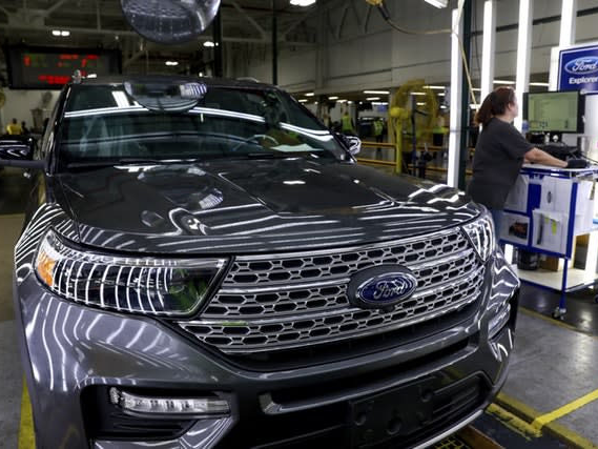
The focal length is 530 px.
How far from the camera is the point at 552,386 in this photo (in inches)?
105

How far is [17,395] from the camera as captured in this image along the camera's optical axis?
2.65m

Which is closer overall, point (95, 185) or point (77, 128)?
point (95, 185)

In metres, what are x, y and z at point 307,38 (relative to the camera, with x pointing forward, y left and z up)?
(20.17, -0.32, 7.08)

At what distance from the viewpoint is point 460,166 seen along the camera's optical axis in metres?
5.32

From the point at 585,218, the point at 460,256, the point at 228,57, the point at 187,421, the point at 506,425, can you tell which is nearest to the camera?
the point at 187,421

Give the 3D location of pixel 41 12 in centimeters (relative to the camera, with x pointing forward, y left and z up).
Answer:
(1328, 640, 528)

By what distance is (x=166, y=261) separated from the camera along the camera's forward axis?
1344 millimetres

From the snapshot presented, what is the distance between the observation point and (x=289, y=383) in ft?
4.40

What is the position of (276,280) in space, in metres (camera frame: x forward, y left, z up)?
(1.35, 0.06, -0.14)

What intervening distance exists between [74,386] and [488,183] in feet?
10.7

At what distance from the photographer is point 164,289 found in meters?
1.34

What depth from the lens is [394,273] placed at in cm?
146

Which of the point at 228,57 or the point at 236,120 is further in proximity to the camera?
the point at 228,57

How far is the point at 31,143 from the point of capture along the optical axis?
2679 millimetres

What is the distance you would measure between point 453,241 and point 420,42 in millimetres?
14817

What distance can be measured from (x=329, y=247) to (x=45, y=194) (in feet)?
3.93

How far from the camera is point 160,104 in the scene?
2.59 metres

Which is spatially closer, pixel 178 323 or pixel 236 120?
pixel 178 323

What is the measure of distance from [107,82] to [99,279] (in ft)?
5.46

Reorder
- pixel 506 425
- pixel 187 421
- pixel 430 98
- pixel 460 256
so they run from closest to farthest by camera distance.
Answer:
pixel 187 421 < pixel 460 256 < pixel 506 425 < pixel 430 98

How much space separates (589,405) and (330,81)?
18.4 meters

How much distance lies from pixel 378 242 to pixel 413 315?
0.89ft
